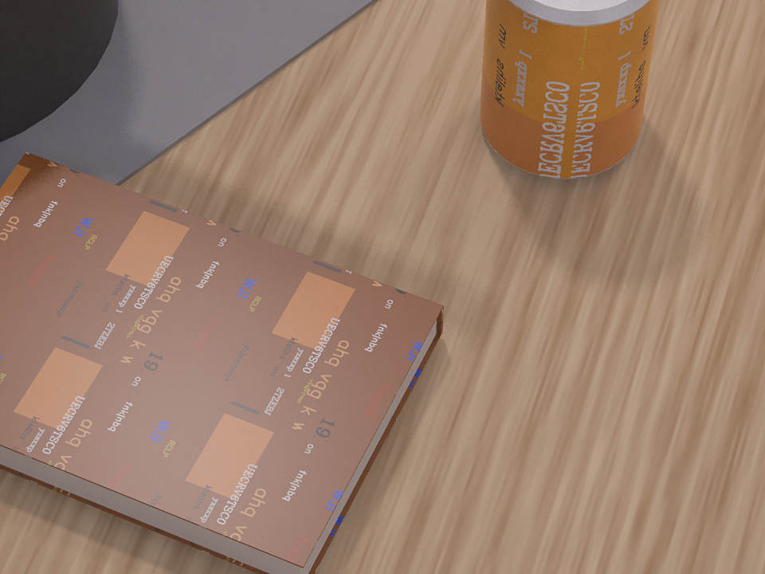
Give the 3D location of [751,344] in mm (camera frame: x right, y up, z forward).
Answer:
(158, -25, 977)

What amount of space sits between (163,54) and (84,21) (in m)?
0.050

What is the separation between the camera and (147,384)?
93.6cm

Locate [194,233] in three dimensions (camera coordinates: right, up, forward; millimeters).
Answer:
(-81, 23, 981)

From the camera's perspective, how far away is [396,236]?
1010mm

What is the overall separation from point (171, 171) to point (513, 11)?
0.181 meters

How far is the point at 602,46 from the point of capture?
3.131ft

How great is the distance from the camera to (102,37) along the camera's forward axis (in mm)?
1060

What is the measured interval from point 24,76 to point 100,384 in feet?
0.528

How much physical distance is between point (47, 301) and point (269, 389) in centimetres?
10.4

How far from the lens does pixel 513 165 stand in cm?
102.9

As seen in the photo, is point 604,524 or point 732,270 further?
point 732,270

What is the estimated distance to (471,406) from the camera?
95.8 centimetres

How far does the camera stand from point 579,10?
94.1cm

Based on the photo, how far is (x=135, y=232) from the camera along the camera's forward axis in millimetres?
981

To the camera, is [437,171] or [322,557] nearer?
[322,557]
